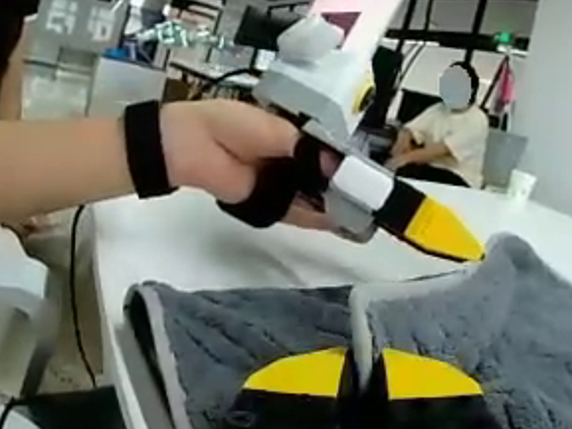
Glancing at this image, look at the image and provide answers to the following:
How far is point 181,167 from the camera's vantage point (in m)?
0.270

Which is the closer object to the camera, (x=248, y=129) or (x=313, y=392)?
(x=313, y=392)

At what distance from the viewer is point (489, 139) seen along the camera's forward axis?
6.539 ft

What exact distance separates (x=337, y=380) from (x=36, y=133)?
0.830 feet

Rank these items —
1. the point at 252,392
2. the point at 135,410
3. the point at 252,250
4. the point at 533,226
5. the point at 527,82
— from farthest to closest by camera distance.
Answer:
the point at 527,82 > the point at 533,226 > the point at 252,250 > the point at 135,410 > the point at 252,392

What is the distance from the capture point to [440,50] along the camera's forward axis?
3835 millimetres

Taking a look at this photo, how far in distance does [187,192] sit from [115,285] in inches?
7.90

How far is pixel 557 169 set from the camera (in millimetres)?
2321

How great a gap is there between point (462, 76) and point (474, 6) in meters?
2.161

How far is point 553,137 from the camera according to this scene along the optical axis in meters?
2.330

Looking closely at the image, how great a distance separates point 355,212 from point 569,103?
2752 millimetres

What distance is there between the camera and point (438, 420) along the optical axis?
0.242 ft

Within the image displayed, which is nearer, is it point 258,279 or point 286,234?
point 258,279

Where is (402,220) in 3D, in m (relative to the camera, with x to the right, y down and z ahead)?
(0.078, 0.005, 0.272)

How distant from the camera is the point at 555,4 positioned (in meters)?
2.220

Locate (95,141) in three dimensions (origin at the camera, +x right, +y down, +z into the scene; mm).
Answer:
(-129, -44, 257)

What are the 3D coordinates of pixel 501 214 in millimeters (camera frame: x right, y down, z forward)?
(415, 9, 734)

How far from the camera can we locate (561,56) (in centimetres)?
223.4

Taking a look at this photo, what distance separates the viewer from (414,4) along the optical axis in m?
4.118

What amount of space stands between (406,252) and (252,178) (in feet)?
0.614

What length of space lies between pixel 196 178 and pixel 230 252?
60 mm

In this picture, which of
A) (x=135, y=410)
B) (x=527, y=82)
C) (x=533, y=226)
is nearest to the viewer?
(x=135, y=410)

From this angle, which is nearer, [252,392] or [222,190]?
[252,392]
